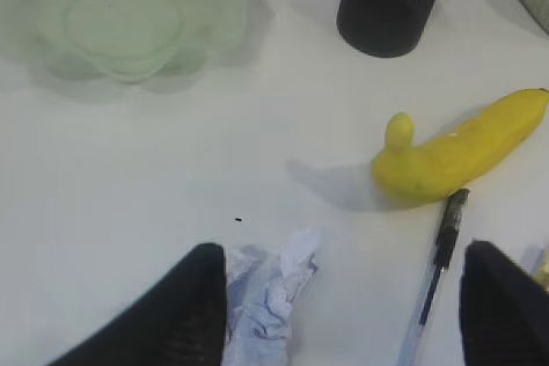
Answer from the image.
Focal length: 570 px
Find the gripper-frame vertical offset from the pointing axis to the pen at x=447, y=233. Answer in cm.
down by 13.6 cm
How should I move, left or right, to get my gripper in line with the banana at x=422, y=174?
right
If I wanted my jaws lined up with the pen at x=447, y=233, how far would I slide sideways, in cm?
right by 7.5 cm
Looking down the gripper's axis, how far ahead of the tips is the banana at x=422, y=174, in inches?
9.2 in
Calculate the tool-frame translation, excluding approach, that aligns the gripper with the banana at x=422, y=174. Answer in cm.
right by 5.3 cm / down by 8.5 cm
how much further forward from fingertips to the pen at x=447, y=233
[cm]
24.6 cm
